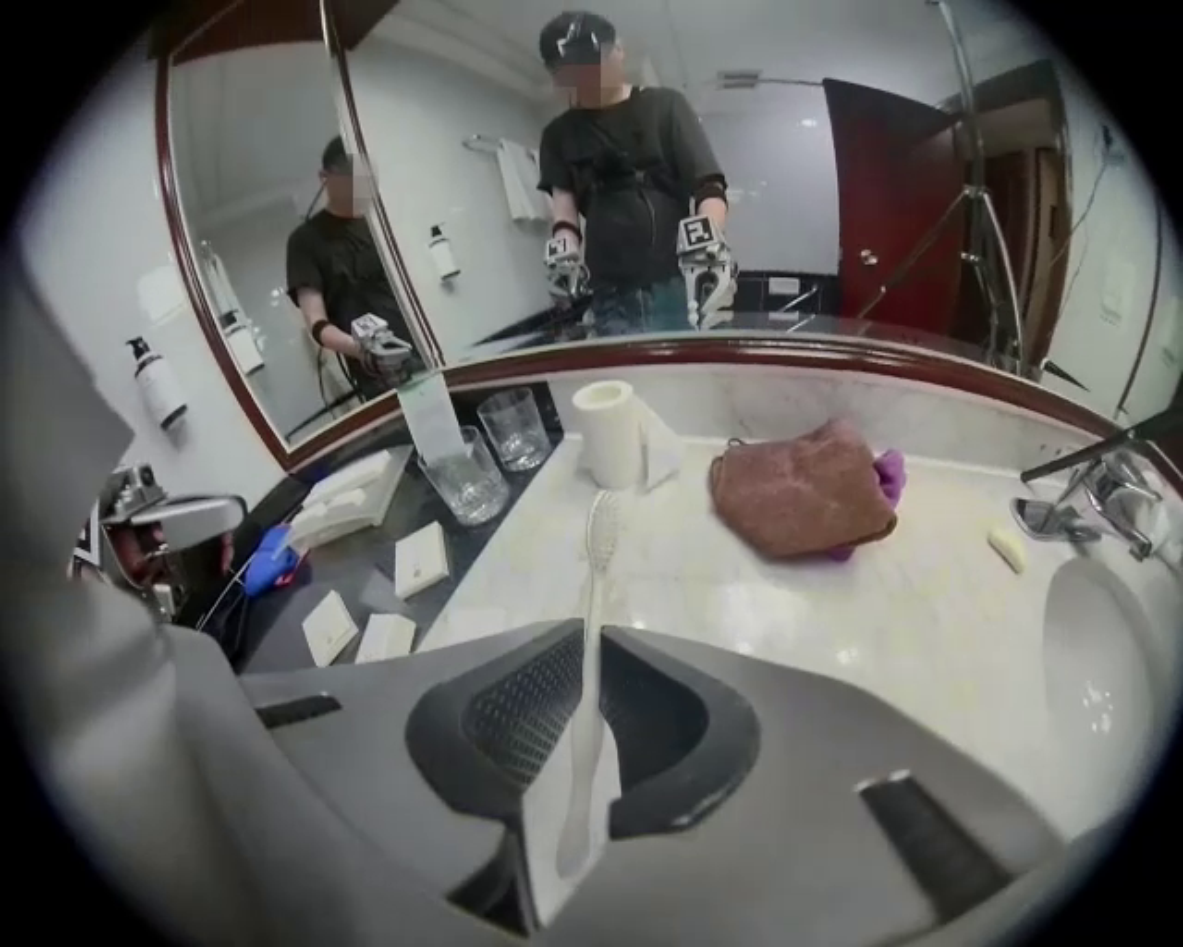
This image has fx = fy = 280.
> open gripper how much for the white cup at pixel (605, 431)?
0.057 metres
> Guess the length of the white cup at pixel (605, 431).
0.117 metres
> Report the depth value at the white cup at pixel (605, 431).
0.272 metres
